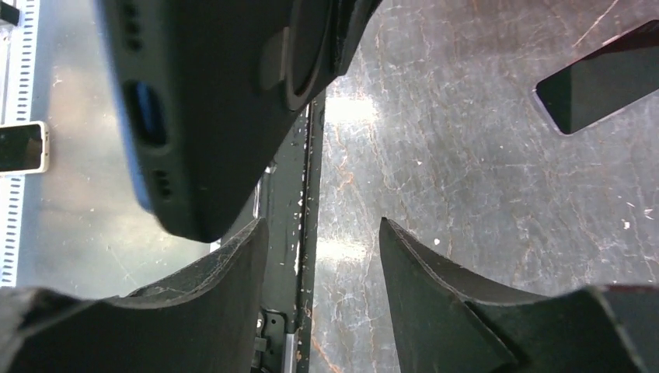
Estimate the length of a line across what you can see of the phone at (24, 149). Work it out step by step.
Actual size ≈ 7.9 cm
Endpoints: (24, 123), (24, 173)
Size in pixels = 173 - 123 = 50 px
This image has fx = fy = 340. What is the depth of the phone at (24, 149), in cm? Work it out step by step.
Depth = focal length * actual size / size in pixels = 340 * 7.9 / 50 = 53.7 cm
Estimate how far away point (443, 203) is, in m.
0.408
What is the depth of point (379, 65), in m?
0.430
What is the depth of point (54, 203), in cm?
52.2
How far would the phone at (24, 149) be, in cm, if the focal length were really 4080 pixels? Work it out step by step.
Depth = focal length * actual size / size in pixels = 4080 * 7.9 / 50 = 644.6 cm
